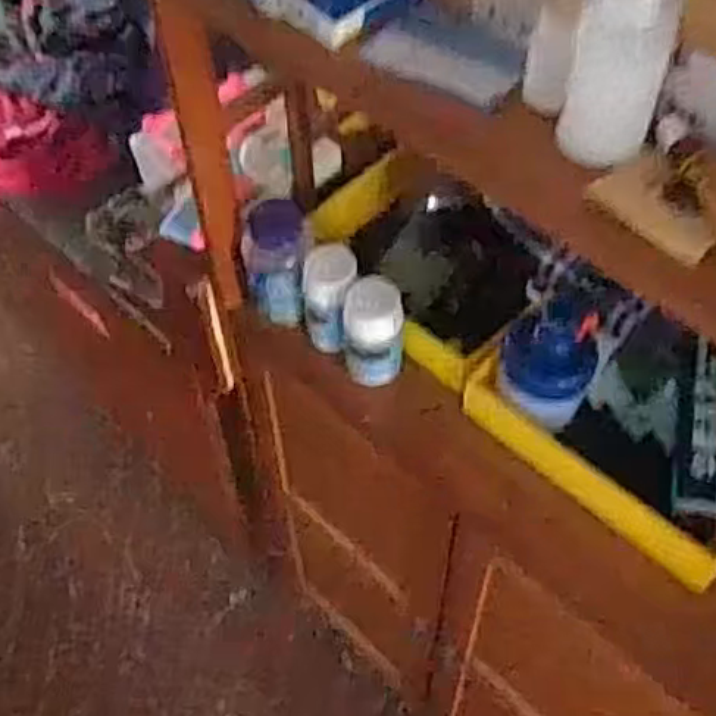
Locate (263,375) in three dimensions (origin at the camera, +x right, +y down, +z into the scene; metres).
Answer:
(-0.101, 0.017, 1.000)

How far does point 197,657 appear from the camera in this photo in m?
1.520

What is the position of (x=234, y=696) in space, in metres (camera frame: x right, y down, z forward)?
(-0.192, 0.517, 1.489)

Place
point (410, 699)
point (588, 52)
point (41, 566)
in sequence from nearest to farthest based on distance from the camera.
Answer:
point (588, 52), point (410, 699), point (41, 566)

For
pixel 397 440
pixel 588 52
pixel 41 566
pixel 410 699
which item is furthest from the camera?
pixel 41 566

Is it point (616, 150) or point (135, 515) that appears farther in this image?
point (135, 515)

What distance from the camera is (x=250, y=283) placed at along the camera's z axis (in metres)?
0.872

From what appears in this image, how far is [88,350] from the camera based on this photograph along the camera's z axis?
1.724 meters

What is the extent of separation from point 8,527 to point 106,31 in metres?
0.985

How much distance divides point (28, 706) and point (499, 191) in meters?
1.331

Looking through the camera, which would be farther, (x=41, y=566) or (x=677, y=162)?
(x=41, y=566)

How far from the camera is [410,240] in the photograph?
930 millimetres

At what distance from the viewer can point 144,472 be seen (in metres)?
1.683

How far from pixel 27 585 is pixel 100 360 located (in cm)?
40.1

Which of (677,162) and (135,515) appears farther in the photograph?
(135,515)

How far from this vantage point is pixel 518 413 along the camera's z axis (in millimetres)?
804

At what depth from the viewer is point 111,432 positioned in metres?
1.707

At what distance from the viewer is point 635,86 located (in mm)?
452

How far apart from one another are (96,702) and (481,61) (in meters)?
1.297

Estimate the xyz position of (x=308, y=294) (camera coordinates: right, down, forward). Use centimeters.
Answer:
(-4.5, -5.8, 83.4)

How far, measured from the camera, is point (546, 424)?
0.796 m

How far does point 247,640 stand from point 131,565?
251mm

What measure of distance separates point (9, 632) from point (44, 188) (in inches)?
31.37
